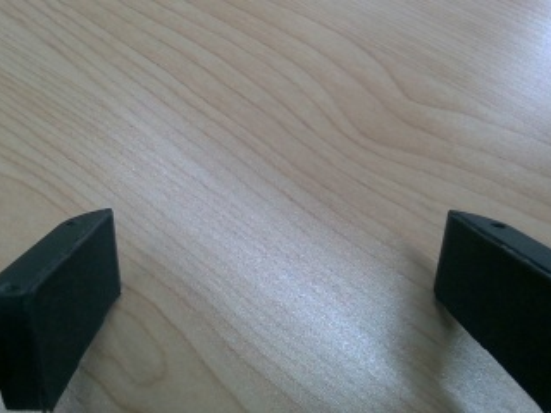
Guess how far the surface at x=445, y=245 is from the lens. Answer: 0.088m.
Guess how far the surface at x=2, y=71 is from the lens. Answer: 0.131m.
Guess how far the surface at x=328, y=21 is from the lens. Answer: 0.154m.
